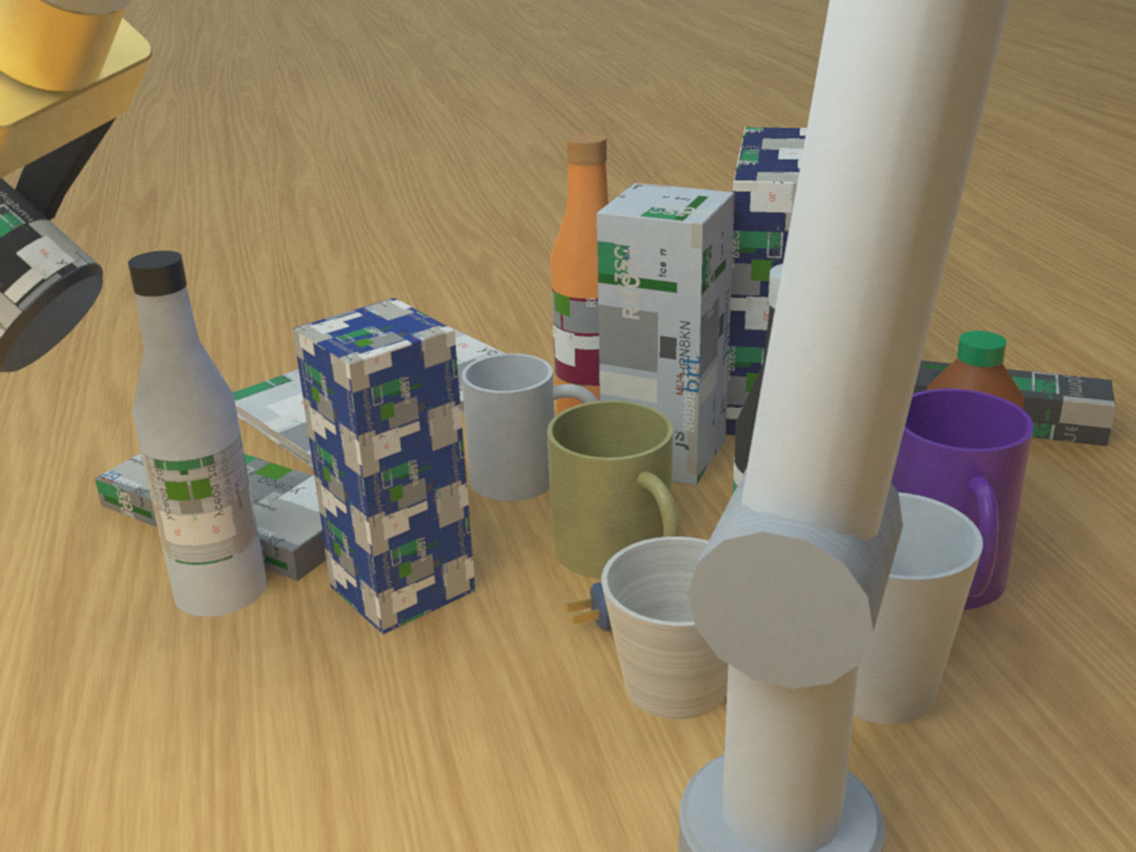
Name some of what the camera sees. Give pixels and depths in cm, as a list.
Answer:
- box [388, 459]: 71.2 cm

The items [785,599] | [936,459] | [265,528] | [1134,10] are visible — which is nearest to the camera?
[785,599]

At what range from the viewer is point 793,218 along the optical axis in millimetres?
430

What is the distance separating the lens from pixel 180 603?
2.577 feet

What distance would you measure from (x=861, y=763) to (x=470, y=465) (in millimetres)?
374

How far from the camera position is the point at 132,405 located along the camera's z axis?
3.454 feet

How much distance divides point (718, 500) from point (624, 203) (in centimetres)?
22.4

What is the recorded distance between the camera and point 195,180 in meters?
1.65

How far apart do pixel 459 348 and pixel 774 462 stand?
675mm

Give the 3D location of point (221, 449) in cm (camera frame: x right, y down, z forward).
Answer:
(-21.0, 1.4, 73.7)

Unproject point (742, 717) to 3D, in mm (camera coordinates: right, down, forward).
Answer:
(76, 126, 528)

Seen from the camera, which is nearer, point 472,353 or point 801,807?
point 801,807

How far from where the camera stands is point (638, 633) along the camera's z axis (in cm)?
65.2

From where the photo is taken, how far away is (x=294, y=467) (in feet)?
3.12

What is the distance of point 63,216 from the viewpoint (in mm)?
1529

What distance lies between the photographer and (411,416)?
0.71 metres

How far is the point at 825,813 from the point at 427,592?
31.1 centimetres

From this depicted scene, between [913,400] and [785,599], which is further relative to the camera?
[913,400]
